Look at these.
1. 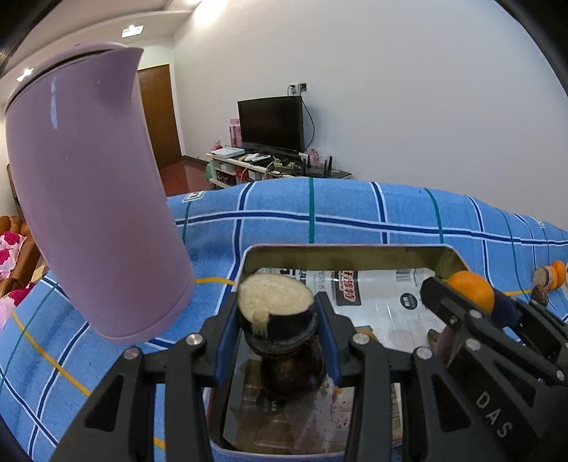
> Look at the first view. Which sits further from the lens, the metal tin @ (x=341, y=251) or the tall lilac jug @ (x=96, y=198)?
metal tin
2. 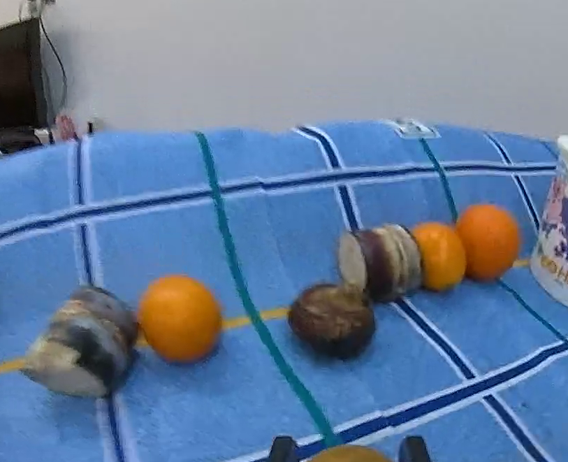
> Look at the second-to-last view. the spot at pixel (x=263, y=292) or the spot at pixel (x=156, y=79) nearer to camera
spot at pixel (x=263, y=292)
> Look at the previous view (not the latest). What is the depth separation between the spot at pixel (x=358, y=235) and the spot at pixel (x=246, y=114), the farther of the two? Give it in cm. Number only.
154.7
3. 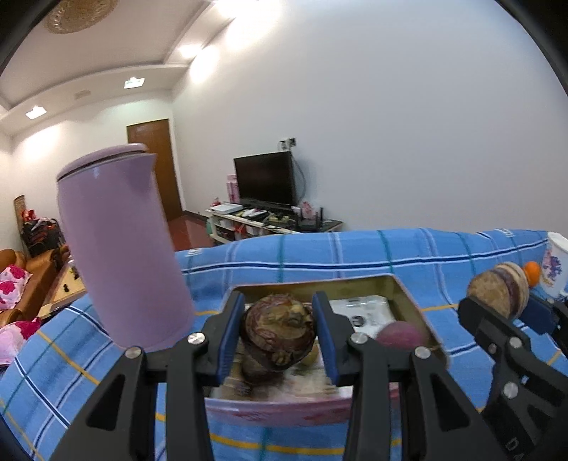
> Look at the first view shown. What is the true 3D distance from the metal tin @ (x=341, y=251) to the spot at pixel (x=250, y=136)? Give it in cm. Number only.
200.0
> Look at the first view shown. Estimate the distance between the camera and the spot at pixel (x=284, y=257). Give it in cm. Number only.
18.7
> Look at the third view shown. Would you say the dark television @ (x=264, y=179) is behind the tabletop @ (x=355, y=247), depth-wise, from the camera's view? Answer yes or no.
yes
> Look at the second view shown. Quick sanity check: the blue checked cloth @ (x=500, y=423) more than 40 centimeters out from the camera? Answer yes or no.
no
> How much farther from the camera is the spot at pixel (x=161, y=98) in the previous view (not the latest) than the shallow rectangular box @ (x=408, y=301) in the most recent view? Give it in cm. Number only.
116.8
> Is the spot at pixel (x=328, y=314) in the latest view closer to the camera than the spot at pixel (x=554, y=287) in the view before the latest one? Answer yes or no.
yes
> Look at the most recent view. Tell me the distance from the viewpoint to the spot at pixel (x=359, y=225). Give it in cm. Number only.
149.4
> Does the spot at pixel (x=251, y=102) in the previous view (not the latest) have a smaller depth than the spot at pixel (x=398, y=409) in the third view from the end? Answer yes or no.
no
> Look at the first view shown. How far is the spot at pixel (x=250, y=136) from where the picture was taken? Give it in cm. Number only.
187.5
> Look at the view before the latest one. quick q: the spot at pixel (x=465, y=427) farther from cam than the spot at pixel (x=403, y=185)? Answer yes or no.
no
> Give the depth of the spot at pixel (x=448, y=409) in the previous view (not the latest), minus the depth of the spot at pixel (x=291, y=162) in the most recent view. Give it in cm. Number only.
-146.4
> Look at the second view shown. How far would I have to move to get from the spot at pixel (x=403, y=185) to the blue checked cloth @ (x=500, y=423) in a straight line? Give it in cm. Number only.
16.7
